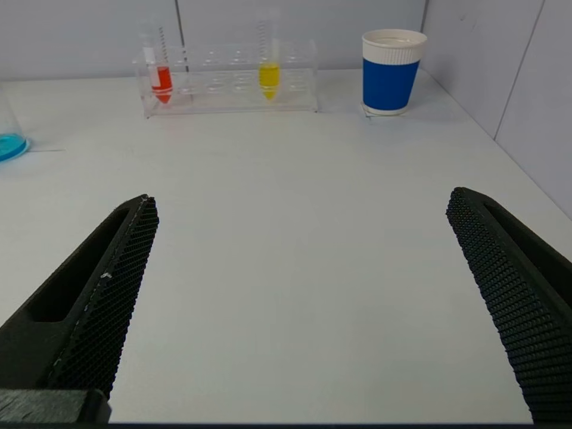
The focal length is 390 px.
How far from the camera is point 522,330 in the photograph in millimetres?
87

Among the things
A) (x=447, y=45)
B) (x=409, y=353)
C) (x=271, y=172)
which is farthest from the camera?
(x=447, y=45)

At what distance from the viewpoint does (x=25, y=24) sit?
616 millimetres

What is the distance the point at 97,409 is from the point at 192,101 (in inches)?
21.43

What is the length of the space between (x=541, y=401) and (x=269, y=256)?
0.236 m

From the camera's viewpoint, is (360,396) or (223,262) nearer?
(360,396)

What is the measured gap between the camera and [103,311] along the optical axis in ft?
0.272

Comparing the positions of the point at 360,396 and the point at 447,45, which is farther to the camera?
the point at 447,45

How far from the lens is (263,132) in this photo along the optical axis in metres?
0.480

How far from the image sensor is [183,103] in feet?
1.805

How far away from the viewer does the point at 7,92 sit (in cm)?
61.4

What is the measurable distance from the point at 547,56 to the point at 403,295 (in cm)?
27.2

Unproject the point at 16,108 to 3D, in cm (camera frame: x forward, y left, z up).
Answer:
(55.9, 39.9, 15.7)

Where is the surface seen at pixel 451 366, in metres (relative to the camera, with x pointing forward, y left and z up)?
(0.231, -0.098, -0.090)

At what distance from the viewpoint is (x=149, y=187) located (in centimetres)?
38.7

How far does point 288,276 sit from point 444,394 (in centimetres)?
12.6

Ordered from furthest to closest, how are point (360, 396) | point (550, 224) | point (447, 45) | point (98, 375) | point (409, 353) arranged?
point (447, 45)
point (550, 224)
point (409, 353)
point (360, 396)
point (98, 375)

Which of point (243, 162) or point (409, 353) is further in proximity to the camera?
point (243, 162)

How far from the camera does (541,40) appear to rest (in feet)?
1.223

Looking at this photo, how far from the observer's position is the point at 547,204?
358 millimetres

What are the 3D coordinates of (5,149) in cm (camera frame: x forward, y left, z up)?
(43.5, 32.5, 7.5)

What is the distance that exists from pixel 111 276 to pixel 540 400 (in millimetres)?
96

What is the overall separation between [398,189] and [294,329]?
0.193m
